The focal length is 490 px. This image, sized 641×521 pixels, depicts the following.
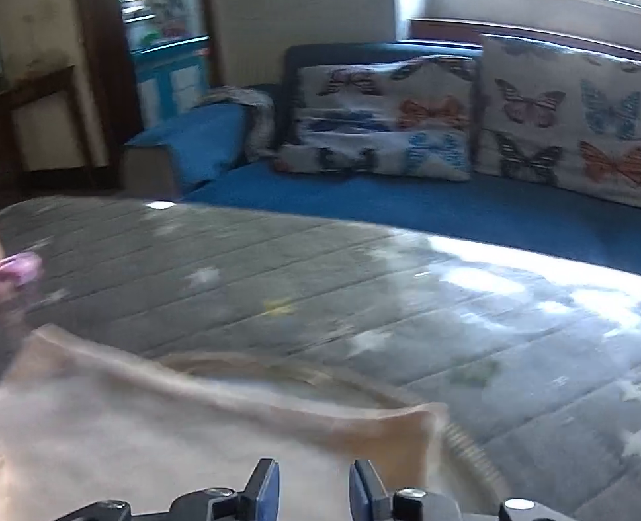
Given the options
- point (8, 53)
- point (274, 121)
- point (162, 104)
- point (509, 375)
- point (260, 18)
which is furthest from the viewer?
point (162, 104)

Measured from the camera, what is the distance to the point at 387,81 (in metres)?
1.544

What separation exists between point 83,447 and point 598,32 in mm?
2435

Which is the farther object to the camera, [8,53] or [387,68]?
[8,53]

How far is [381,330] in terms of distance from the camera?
31.6cm

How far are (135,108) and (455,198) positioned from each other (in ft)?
6.738

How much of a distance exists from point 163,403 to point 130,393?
0.024 metres

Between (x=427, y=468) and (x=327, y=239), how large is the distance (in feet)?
0.830

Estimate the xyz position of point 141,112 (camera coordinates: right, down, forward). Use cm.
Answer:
(-101.6, -89.8, 264.8)

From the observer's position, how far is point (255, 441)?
0.240 m

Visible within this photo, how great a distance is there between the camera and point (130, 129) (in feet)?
8.578

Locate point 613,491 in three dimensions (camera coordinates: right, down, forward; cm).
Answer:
(14.8, 10.7, 19.3)

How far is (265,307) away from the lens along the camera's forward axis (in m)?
0.347

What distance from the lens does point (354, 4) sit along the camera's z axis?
67.00 inches

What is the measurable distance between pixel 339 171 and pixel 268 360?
123.4 cm

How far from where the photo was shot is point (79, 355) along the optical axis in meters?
0.297

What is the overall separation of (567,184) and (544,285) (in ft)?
3.882

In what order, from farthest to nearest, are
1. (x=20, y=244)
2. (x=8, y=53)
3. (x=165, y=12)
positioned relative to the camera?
(x=165, y=12) → (x=8, y=53) → (x=20, y=244)

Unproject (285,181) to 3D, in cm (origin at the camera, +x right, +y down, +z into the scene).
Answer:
(-10.3, -23.8, 145.6)

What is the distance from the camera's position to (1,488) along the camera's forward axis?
0.211 metres

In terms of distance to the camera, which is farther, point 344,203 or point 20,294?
point 344,203

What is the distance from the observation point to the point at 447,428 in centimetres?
24.0
